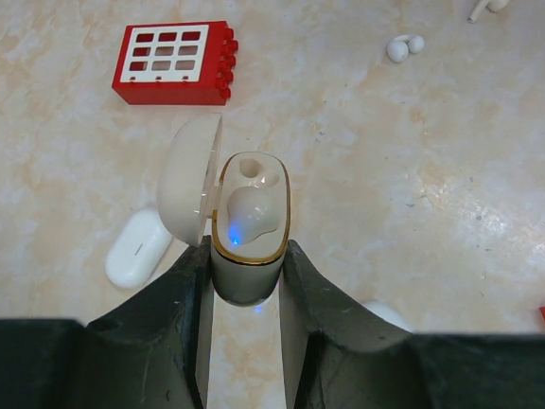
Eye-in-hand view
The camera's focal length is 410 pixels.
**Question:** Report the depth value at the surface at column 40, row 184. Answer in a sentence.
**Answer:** The estimated depth of the surface at column 40, row 184 from the camera is 369 mm.

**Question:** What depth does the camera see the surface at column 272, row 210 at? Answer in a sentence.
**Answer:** From the look of it, the surface at column 272, row 210 is 113 mm from the camera.

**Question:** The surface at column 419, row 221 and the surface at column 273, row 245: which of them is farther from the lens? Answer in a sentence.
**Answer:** Seen from the camera, of the surface at column 419, row 221 and the surface at column 273, row 245 the further one is the surface at column 419, row 221.

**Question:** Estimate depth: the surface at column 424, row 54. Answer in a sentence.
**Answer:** The surface at column 424, row 54 sits 336 mm from the camera.

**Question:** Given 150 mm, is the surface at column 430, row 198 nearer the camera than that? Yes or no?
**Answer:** No.

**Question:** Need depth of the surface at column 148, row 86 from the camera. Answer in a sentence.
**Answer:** Looking through the camera, the surface at column 148, row 86 is about 339 mm away.

